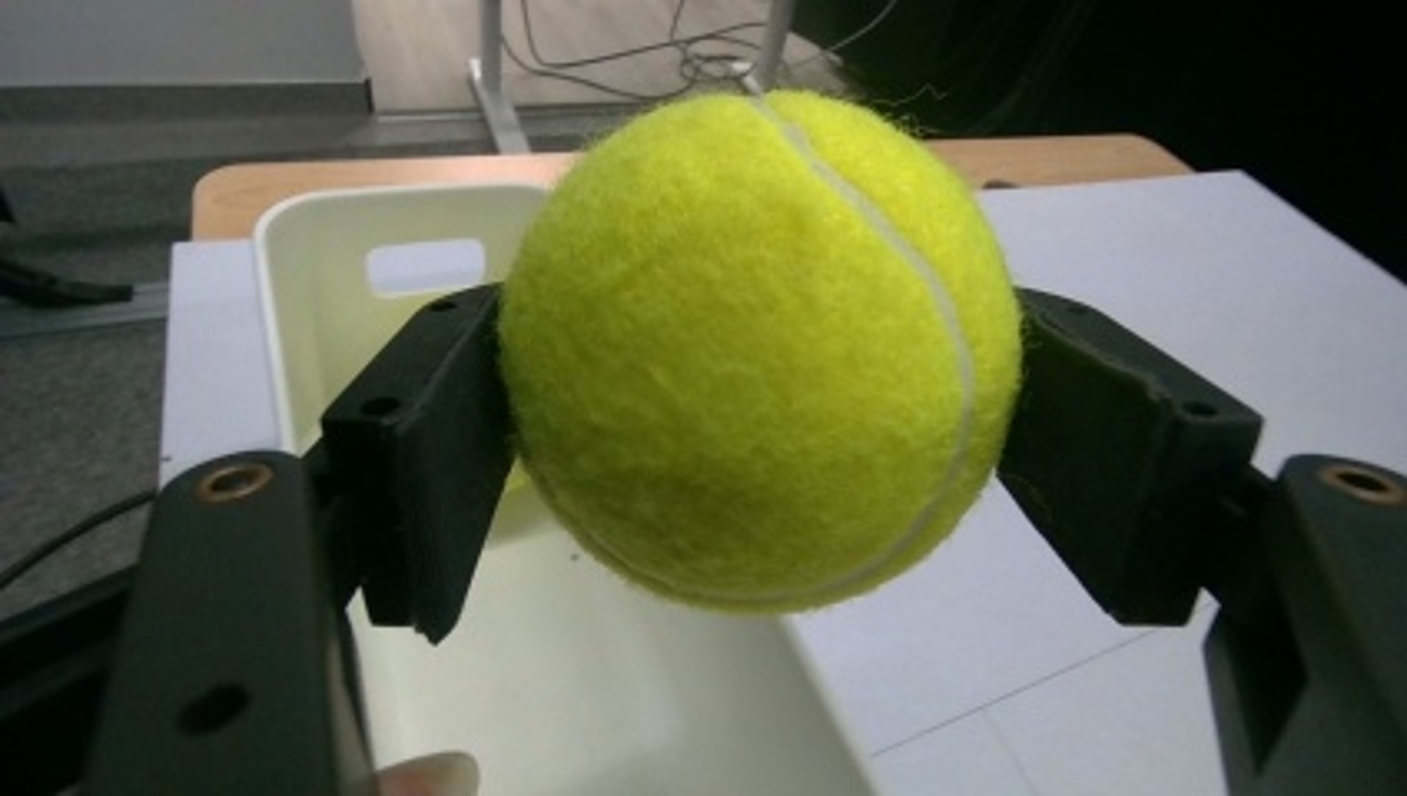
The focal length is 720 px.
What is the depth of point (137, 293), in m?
1.156
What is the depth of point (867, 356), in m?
0.062
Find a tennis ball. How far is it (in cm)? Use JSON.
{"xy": [758, 323], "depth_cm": 6.2}
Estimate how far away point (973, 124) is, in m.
1.758
